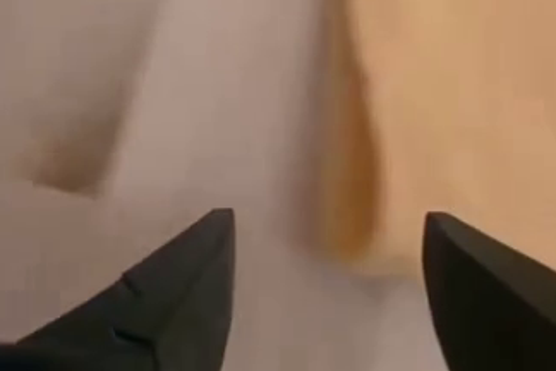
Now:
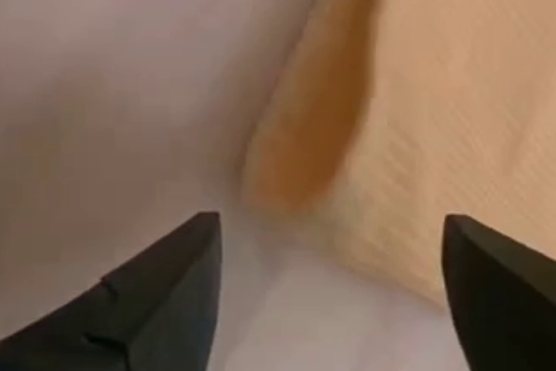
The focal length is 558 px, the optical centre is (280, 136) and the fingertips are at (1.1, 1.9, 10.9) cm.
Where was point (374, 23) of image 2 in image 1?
[368, 99]
